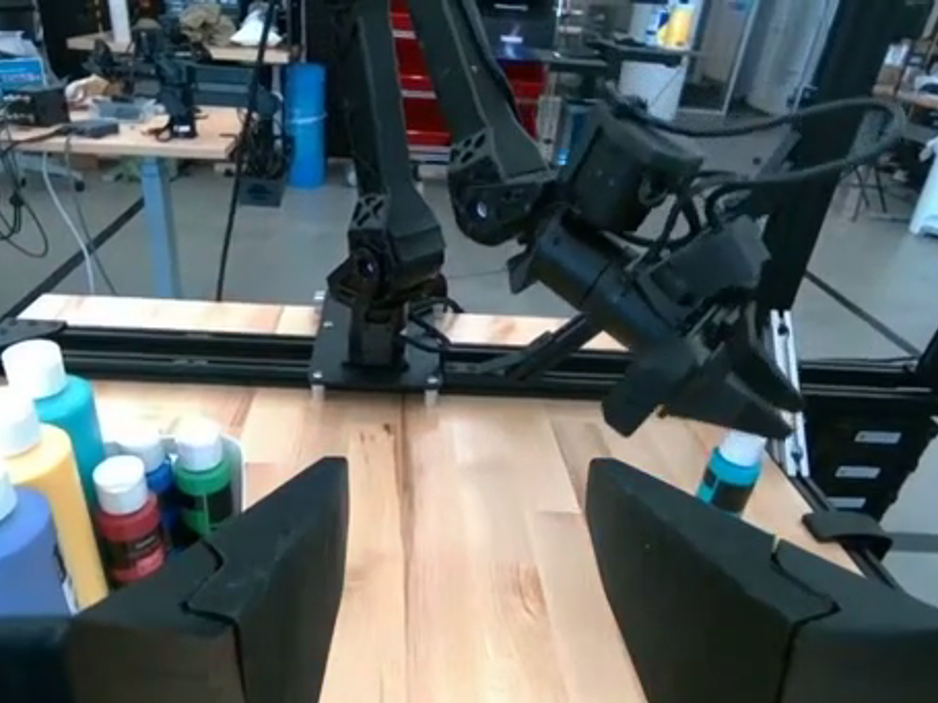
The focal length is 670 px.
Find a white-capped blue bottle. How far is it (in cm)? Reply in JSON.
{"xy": [728, 483], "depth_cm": 46.4}
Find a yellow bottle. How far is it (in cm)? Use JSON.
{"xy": [31, 446], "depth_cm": 31.8}
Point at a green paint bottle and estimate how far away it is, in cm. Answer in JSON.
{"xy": [203, 471], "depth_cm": 39.4}
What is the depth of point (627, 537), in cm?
9.0
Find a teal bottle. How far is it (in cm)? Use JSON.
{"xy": [38, 374], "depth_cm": 34.2}
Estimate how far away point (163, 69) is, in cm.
186.1
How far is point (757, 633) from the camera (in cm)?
6.3
